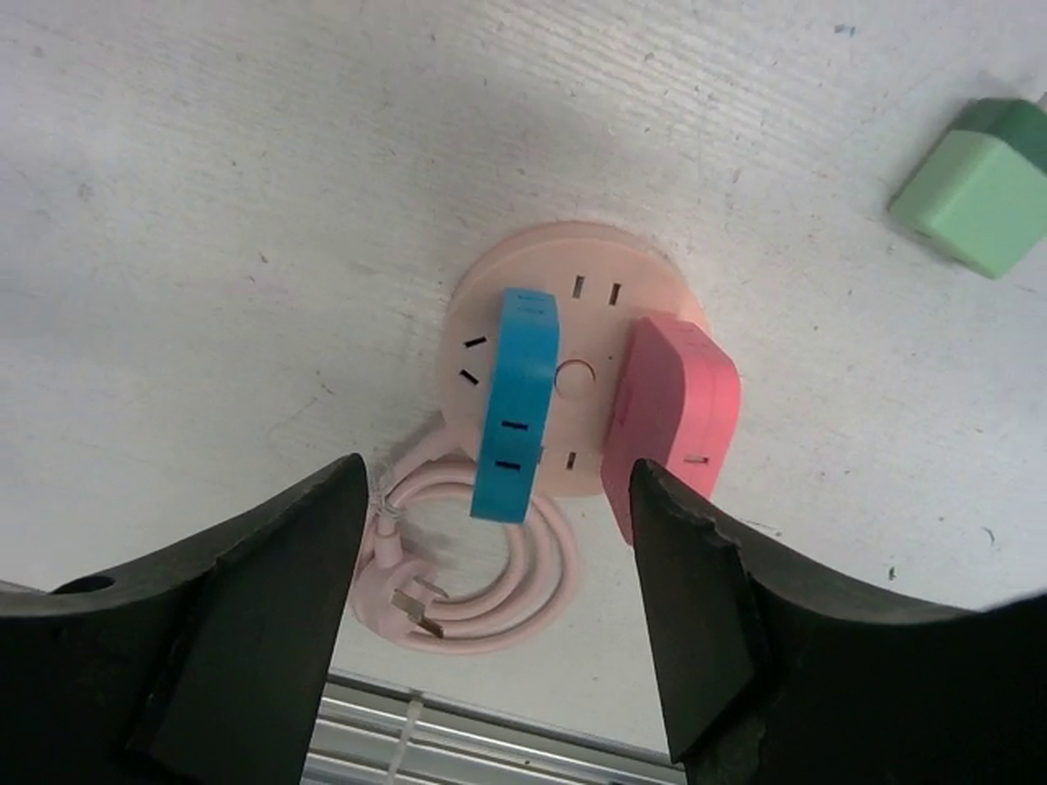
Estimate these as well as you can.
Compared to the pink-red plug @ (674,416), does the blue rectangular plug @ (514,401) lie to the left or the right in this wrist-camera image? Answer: Left
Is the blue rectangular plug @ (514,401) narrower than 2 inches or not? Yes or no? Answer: Yes
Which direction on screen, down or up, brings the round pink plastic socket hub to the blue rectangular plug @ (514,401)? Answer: Down
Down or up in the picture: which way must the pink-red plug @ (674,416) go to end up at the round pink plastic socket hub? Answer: Up
